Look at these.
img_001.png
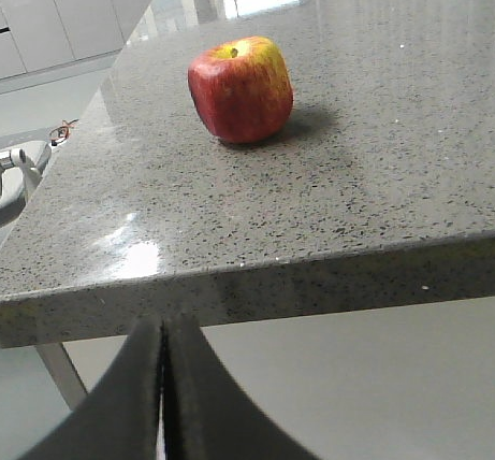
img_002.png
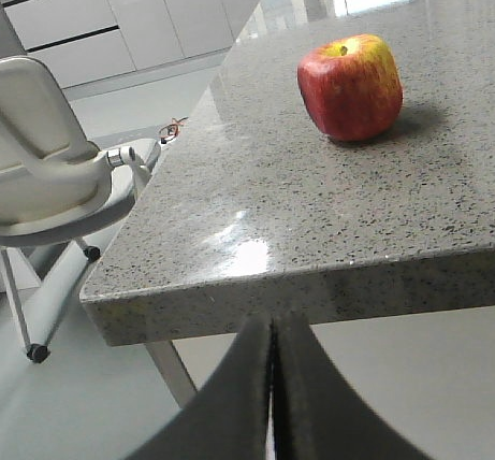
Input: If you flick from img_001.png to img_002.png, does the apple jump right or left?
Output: right
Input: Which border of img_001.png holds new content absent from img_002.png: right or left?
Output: right
